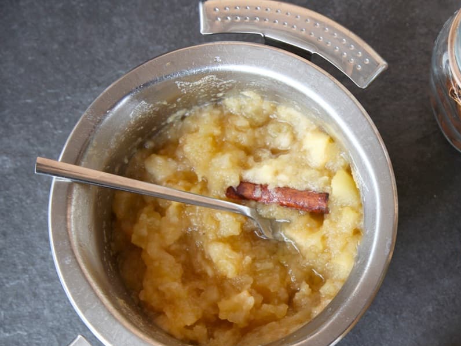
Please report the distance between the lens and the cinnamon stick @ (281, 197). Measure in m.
0.518 meters
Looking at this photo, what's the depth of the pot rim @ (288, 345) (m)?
0.477 meters
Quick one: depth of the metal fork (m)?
0.492 meters
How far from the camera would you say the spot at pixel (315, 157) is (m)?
0.524 meters
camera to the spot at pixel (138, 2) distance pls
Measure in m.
0.591 meters
